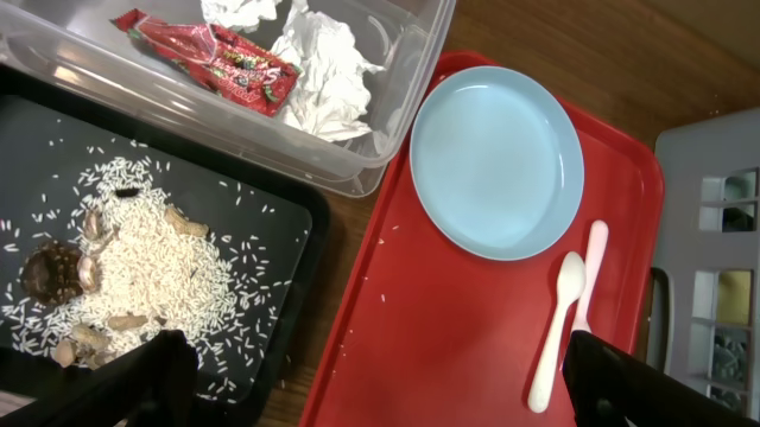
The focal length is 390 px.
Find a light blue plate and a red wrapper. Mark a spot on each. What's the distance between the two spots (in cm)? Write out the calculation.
Light blue plate: at (496, 155), depth ~ 38.0 cm
Red wrapper: at (228, 64), depth ~ 30.1 cm
Offset in the image plane ~ 24.1 cm
Depth offset = 38.0 - 30.1 = 7.9 cm
Total distance = sqrt(offset in the image plane**2 + depth offset**2) = sqrt(24.1**2 + 7.9**2) = 25.4 cm
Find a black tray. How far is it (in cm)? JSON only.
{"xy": [36, 102], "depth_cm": 27.9}
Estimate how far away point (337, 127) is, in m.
0.323
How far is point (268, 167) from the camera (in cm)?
31.6
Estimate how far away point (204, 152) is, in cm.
29.5
